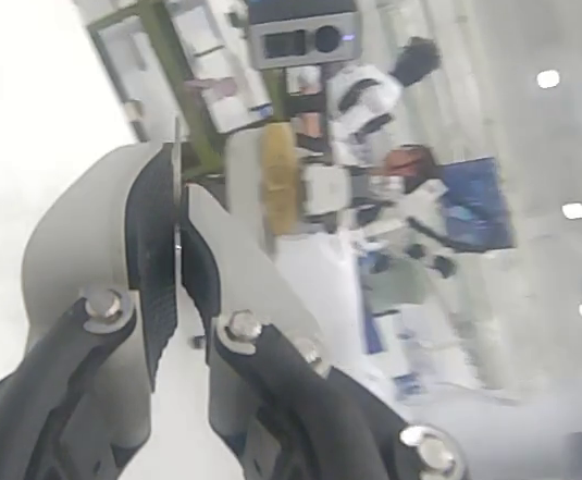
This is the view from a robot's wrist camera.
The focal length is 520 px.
more distant of the spot at pixel (x=535, y=22) / the spot at pixel (x=27, y=183) - the spot at pixel (x=535, y=22)
estimated depth of the spot at pixel (x=562, y=297) - 18.3 feet
viewer distance to the spot at pixel (x=25, y=210) - 1.4 feet
the spot at pixel (x=188, y=120) depth - 6.2 feet
the spot at pixel (x=188, y=120) / the spot at pixel (x=27, y=183) distance - 5.0 feet
the spot at pixel (x=553, y=167) camera depth - 17.4 feet
the spot at pixel (x=79, y=8) z-depth - 7.4 feet
